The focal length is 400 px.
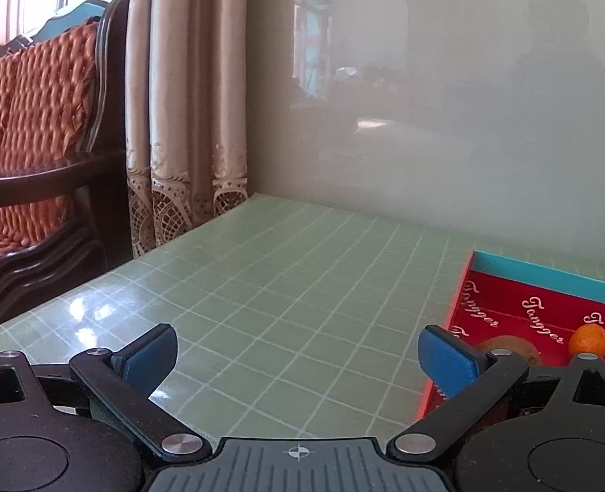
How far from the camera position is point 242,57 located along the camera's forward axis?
57.4cm

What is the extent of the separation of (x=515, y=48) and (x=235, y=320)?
0.488m

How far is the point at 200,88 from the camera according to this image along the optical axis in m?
0.589

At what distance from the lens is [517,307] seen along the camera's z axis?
331 millimetres

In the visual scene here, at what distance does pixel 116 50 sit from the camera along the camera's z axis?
609 millimetres

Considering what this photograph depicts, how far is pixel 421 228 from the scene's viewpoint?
527mm

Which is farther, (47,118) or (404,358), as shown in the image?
(47,118)

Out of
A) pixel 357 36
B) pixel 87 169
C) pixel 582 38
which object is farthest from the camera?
pixel 87 169

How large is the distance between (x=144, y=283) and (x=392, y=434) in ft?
0.857

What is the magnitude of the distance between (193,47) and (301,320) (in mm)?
467

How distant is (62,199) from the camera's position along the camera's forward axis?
652 mm

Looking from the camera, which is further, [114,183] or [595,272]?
[114,183]

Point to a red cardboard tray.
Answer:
(544, 307)

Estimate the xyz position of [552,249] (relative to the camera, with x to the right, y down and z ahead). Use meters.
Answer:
(0.359, 0.007, 0.491)

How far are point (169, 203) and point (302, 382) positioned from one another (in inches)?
16.97

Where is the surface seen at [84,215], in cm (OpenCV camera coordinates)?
(-40.5, -5.5, 66.0)

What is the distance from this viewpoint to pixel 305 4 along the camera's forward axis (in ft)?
1.801

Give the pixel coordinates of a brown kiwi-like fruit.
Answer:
[519,347]

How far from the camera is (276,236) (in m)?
0.489
